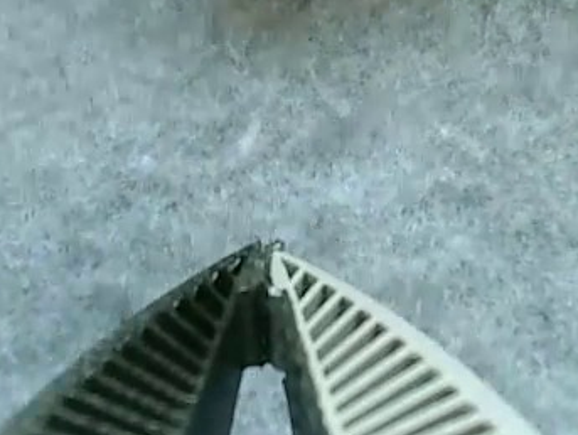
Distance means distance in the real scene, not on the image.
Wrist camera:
How far do you reckon pixel <536, 363> is from pixel <422, 95>? Tell me briefly.
Straight-line distance, pixel <536, 363> to pixel <422, 95>: 6.3 centimetres.
Please report the distance between the lens and pixel <536, 363>. Use a full sentence.
Pixel <536, 363> is at a depth of 15.7 centimetres.
What's the distance between pixel <309, 154> and pixel <561, 75>? Use a full sentence.
As the crow flies, pixel <309, 154> to pixel <561, 75> is 6.2 centimetres.
Looking at this photo, what's the depth of pixel <561, 75>? Use a full sentence.
From where the picture was taken, pixel <561, 75> is about 17.4 centimetres away.
Guess how far pixel <546, 250> is from the lens. Use a full sentence.
The scene depth at pixel <546, 250> is 16.3 centimetres.
What's the 3D distance pixel <198, 96> to pixel <14, 9>? Use a full sentence.
The real-world distance between pixel <198, 96> and pixel <14, 9> is approximately 5.0 centimetres.
Is pixel <422, 95> in excess of 7 centimetres from the lens? (yes/no)
Yes.
From where this photo was taken, how far away is pixel <198, 96>? Use a full sentence.
Pixel <198, 96> appears at a camera distance of 17.3 centimetres.
